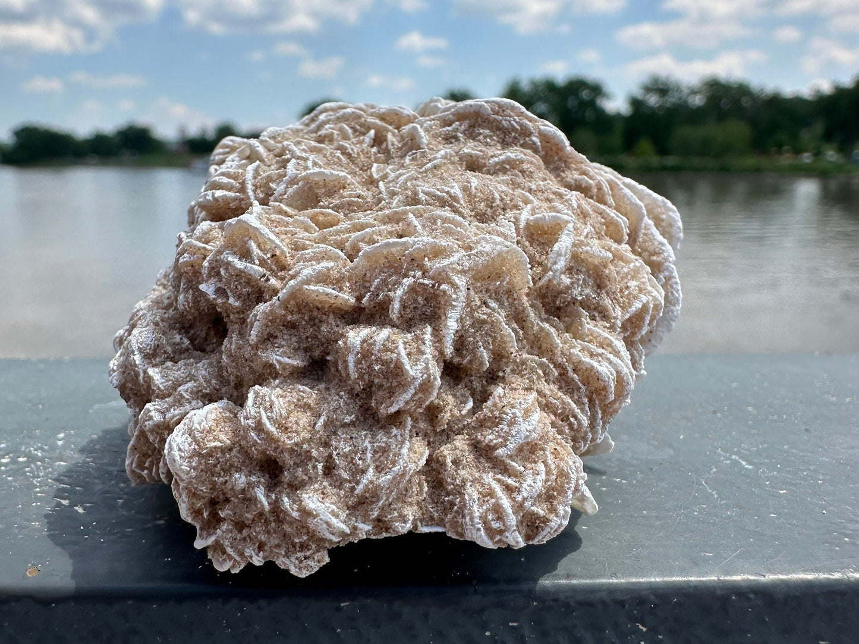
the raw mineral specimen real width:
3.7 in
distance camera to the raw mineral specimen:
5.9 in
